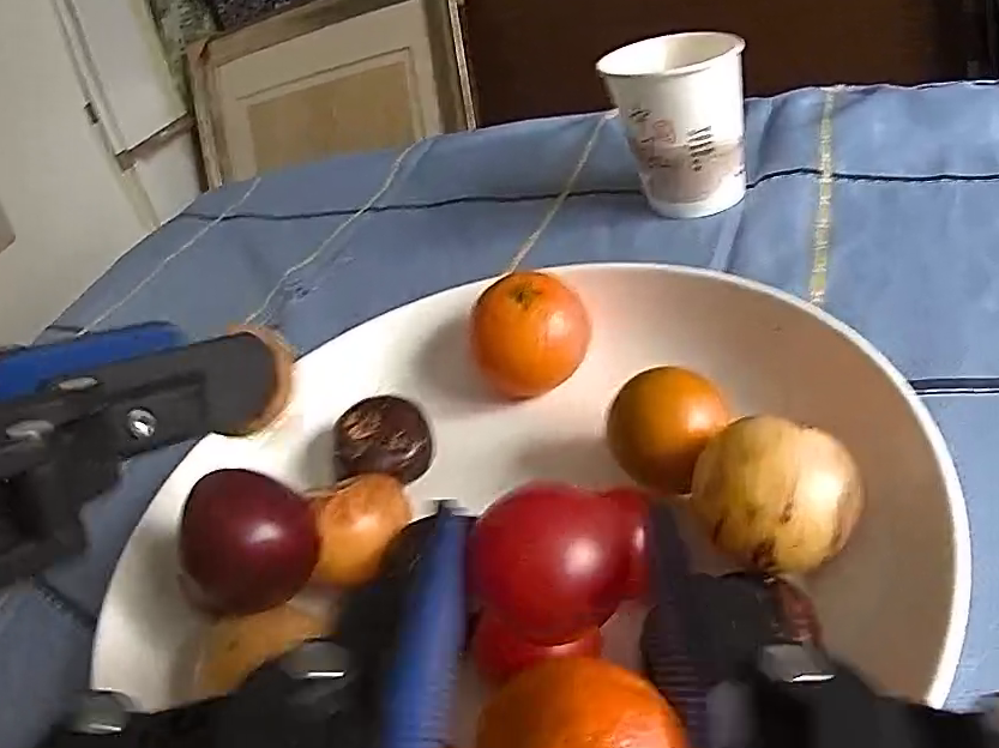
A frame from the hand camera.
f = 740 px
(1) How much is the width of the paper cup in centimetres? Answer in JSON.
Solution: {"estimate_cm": 6.1}
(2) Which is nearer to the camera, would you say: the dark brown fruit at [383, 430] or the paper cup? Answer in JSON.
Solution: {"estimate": "dark brown fruit"}
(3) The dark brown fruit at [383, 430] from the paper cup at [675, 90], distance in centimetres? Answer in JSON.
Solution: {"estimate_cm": 20.7}
